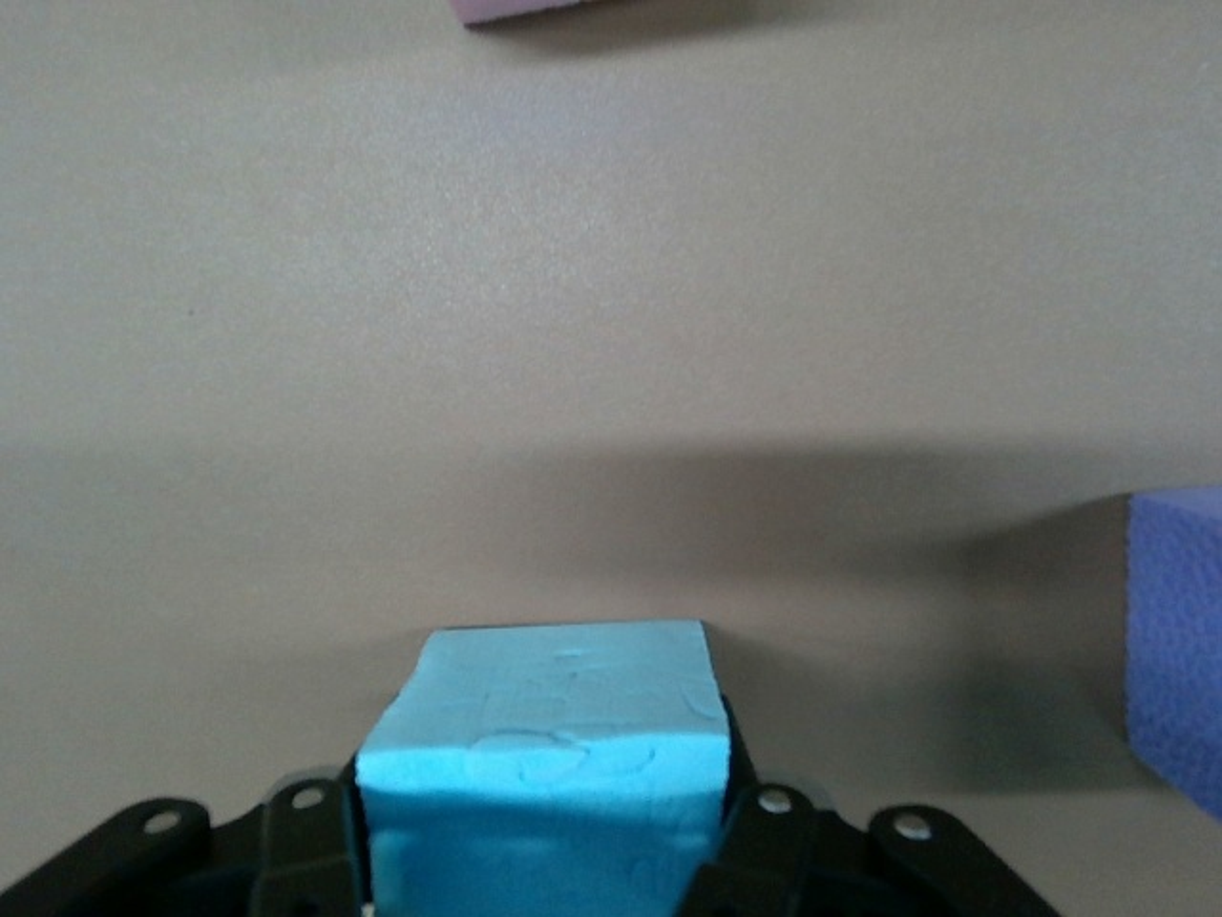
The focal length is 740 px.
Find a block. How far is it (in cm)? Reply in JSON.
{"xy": [541, 774], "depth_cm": 11.5}
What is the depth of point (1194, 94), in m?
0.153
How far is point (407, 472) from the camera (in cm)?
17.7
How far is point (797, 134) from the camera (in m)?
0.160
